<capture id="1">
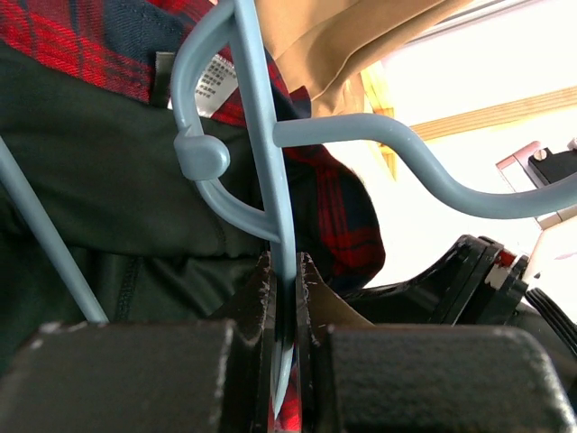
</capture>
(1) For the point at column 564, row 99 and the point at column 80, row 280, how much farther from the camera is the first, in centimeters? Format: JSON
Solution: {"result_cm": 42.5}
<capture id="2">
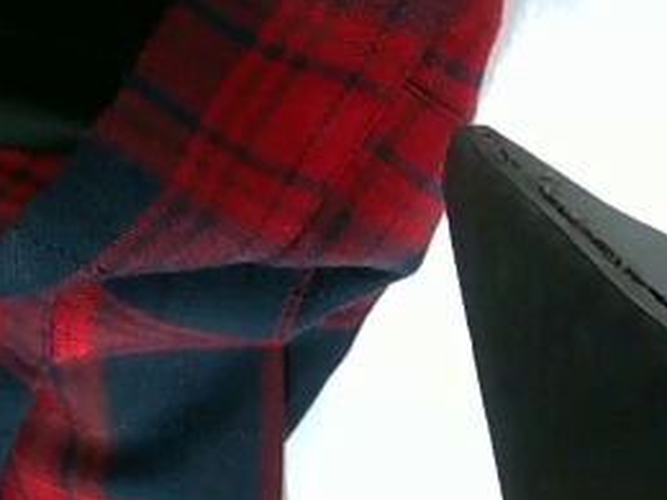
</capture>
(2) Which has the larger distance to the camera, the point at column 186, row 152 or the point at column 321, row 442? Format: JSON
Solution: {"result": "point at column 321, row 442"}
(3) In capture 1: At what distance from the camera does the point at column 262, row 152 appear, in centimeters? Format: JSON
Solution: {"result_cm": 9.7}
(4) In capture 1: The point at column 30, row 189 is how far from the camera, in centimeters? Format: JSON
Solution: {"result_cm": 13.1}
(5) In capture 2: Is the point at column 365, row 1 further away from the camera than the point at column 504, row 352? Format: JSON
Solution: {"result": true}
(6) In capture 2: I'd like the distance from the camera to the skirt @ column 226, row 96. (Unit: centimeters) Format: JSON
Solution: {"result_cm": 19.1}
